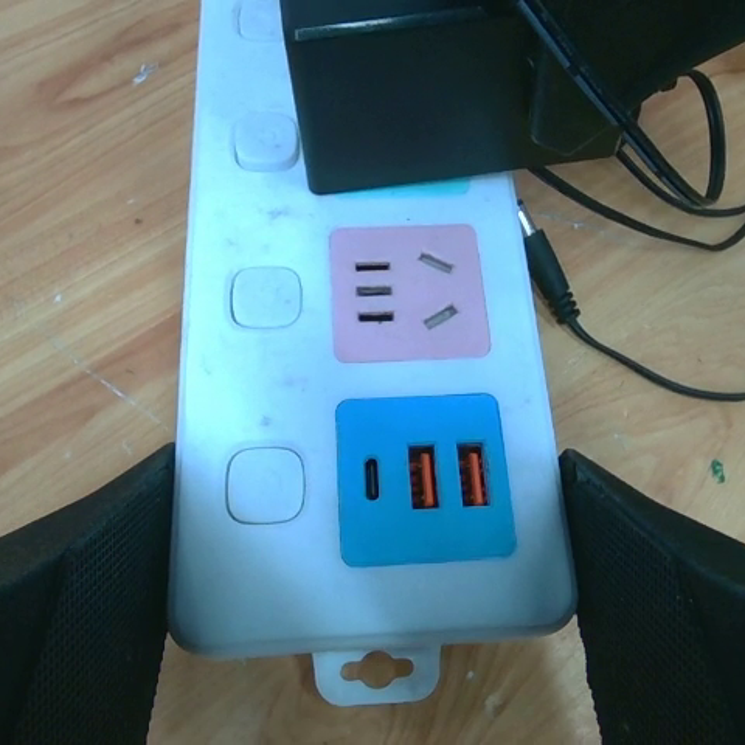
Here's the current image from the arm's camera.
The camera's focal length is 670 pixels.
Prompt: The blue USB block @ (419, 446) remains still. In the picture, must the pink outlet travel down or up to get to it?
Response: down

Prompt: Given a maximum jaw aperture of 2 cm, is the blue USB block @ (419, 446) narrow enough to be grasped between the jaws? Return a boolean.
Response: false

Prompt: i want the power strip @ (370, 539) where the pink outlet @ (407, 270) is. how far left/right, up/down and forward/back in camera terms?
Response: right: 1 cm, up: 5 cm, forward: 2 cm

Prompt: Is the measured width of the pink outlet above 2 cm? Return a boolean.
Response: true

